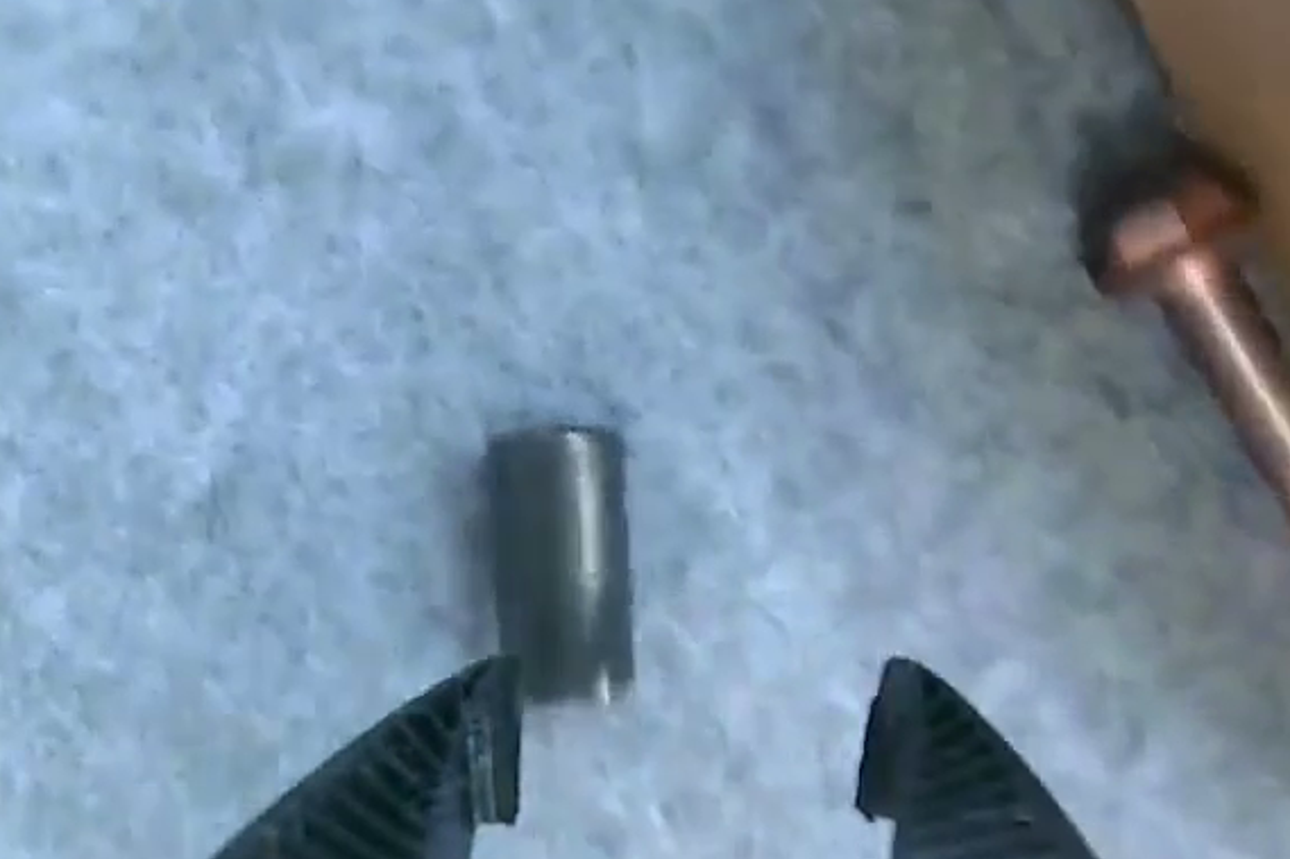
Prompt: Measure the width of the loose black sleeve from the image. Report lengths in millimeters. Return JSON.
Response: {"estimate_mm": 19}

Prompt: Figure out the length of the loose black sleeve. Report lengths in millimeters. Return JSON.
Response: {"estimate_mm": 37}

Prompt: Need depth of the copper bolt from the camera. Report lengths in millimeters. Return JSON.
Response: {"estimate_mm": 137}

